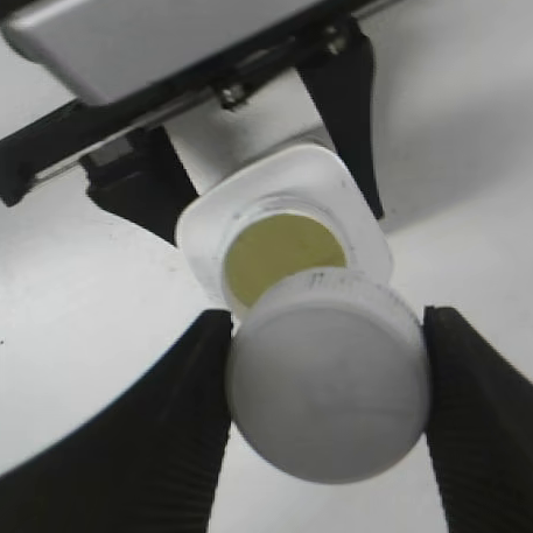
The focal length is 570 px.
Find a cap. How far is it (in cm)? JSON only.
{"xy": [329, 391], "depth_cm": 10.2}
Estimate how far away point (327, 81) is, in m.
0.185
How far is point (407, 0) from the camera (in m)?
0.256
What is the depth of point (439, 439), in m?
0.106
